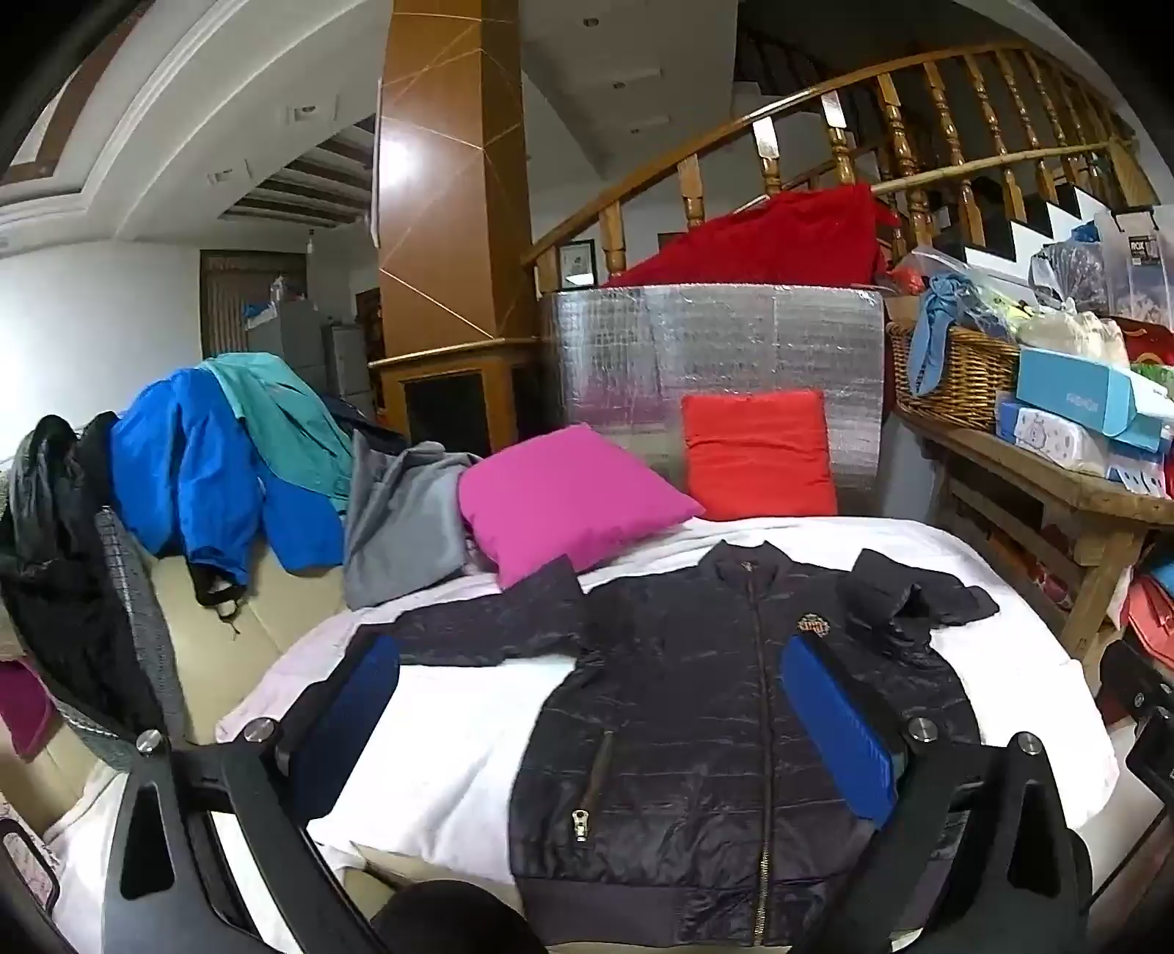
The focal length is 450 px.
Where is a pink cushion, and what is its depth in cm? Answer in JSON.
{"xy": [569, 492], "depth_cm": 82.9}
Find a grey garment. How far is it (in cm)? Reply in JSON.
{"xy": [405, 531], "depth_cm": 84.3}
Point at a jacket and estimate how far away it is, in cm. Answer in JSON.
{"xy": [679, 809], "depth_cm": 32.4}
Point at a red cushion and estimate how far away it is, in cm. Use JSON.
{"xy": [756, 452], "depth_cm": 110.5}
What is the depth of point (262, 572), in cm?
59.8
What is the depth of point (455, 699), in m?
0.521
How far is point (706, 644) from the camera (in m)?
0.570
